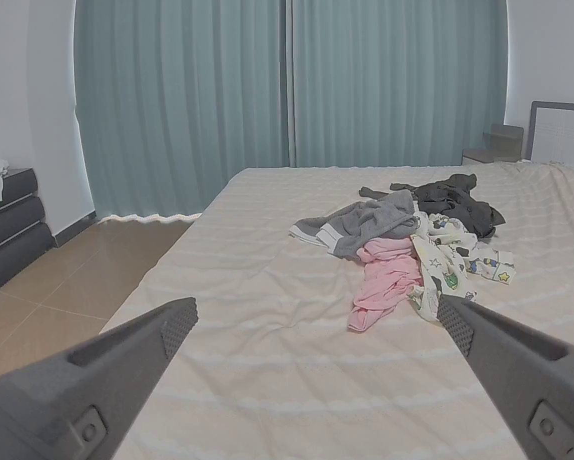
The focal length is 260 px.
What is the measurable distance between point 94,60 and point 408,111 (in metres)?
2.286

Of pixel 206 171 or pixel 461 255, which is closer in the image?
pixel 461 255

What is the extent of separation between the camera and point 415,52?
1314mm

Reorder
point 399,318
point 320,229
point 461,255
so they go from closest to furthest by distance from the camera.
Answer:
point 399,318 → point 461,255 → point 320,229

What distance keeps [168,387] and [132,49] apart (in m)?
1.940

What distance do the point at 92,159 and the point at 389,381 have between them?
2.258 m

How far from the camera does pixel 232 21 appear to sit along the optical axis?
1266mm

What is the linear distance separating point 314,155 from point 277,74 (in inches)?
22.92

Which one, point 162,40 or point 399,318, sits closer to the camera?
point 399,318

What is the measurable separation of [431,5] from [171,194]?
230.2 centimetres

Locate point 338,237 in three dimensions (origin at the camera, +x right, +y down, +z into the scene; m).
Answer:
(0.133, 0.022, 0.666)

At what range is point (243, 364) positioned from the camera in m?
0.376

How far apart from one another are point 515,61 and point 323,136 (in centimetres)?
161.8

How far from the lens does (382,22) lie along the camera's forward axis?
123.6 cm

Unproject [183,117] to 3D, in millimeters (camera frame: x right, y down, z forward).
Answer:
(-708, -717, 1565)

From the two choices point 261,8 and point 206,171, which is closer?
point 261,8

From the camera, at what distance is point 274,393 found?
330 millimetres

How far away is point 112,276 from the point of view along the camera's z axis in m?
1.317

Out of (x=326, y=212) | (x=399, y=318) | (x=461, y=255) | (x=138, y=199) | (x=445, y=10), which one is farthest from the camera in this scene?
(x=138, y=199)

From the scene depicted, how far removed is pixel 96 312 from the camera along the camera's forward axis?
1092 mm

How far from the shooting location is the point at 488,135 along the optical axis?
62.25 inches

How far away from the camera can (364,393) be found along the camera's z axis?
0.316 metres

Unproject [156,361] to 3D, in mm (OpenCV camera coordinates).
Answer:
(-44, 45, 80)
